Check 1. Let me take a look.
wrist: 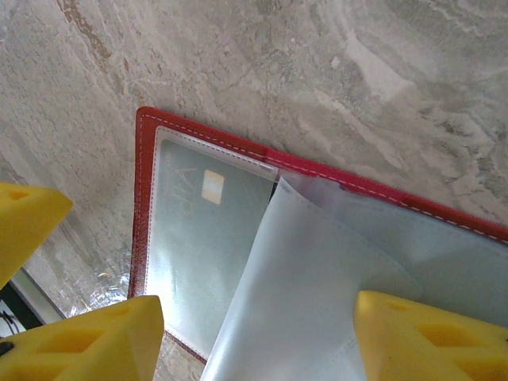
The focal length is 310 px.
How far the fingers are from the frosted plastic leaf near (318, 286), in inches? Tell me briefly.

Around 0.9 inches, I'd say.

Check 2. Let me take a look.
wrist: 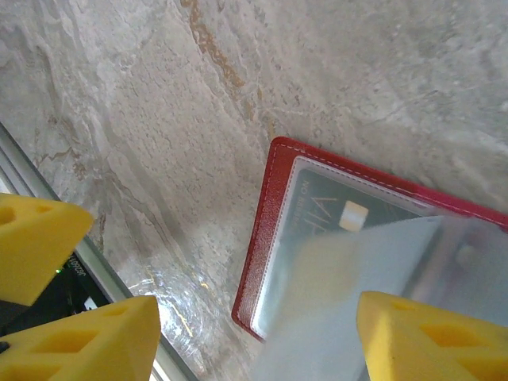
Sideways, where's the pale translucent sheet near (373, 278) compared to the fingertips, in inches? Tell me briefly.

Maybe 1.7 inches to the right.

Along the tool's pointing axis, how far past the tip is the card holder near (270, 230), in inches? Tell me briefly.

Something like 2.1 inches.

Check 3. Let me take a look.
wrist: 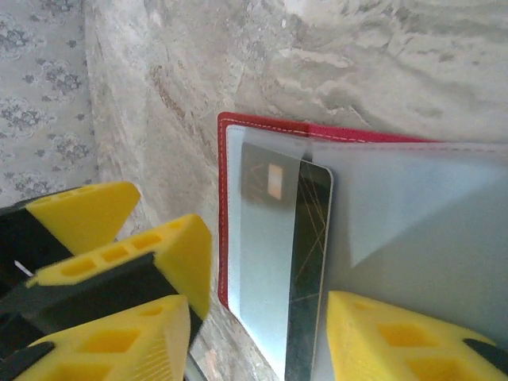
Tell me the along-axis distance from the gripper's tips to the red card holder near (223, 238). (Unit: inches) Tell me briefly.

2.8 inches from the fingertips.

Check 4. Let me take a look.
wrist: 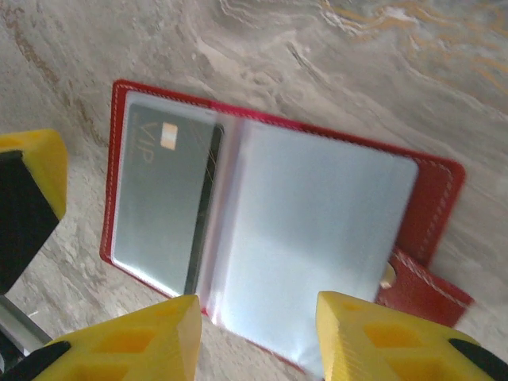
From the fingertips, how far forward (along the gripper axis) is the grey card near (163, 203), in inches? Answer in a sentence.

It's 2.5 inches.

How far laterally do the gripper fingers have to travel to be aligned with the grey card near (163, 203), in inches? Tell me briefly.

Approximately 1.8 inches to the left.

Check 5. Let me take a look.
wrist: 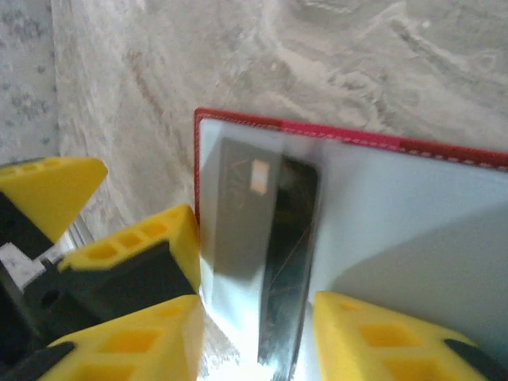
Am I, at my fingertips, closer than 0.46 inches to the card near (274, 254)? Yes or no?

no

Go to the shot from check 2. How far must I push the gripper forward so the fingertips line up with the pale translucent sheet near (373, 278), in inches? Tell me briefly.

0.8 inches.

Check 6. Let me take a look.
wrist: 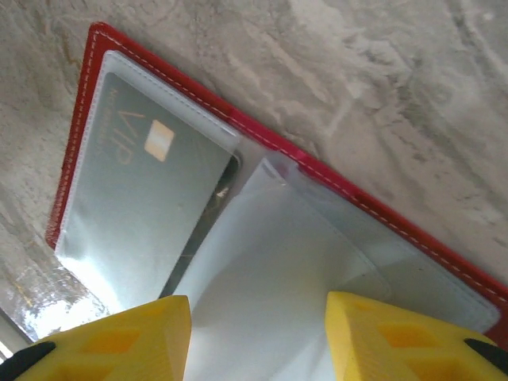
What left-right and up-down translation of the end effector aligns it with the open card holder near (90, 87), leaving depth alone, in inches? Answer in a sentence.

Adjust 2.5 inches to the left and 2.3 inches up.

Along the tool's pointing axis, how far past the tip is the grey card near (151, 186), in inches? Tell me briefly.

Estimated 1.5 inches.

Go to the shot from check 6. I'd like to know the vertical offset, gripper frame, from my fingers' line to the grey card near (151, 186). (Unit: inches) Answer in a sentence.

Go 0.9 inches up.

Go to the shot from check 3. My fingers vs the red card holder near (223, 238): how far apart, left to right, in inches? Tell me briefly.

Estimate: 0.7 inches to the left.

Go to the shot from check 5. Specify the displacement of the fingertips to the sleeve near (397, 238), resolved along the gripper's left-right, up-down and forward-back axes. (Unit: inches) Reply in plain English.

1.4 inches to the right, 1.1 inches up and 0.1 inches back to reach the sleeve near (397, 238).

